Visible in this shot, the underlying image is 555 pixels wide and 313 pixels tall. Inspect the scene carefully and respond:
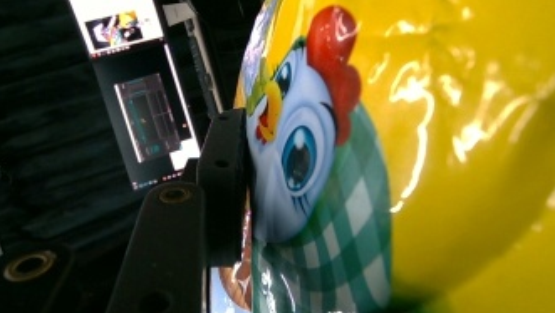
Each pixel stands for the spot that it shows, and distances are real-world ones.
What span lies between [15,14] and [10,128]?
0.621m

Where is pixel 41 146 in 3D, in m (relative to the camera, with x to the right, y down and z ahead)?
(-1.338, -0.057, 2.019)

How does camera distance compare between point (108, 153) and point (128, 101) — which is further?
point (108, 153)

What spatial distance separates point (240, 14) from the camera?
1187 mm

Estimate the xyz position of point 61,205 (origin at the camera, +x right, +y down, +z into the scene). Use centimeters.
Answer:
(-125.7, 28.2, 209.3)

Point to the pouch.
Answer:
[420, 148]

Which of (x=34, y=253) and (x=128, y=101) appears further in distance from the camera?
(x=128, y=101)

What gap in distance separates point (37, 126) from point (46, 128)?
46 mm

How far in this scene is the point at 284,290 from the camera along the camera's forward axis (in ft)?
0.279

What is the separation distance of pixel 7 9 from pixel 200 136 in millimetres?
1276

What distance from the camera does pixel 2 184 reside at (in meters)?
2.025

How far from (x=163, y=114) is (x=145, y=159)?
241 millimetres

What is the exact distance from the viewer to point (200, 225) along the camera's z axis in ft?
0.237

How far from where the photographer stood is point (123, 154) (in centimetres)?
175.4

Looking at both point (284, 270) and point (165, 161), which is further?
point (165, 161)

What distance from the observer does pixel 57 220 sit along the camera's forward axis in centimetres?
210.6

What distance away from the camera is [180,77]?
170.0 cm

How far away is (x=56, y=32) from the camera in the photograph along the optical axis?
1.917 metres
